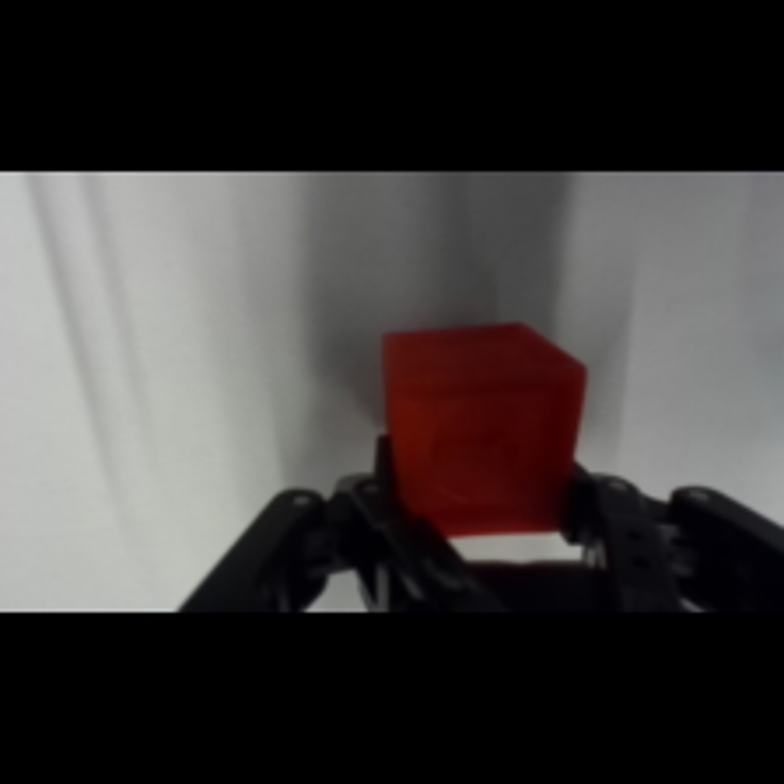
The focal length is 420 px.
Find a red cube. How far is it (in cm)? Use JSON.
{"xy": [484, 421], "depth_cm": 11.6}
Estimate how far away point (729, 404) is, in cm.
18.1
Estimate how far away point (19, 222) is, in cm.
16.3
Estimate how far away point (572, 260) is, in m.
0.166
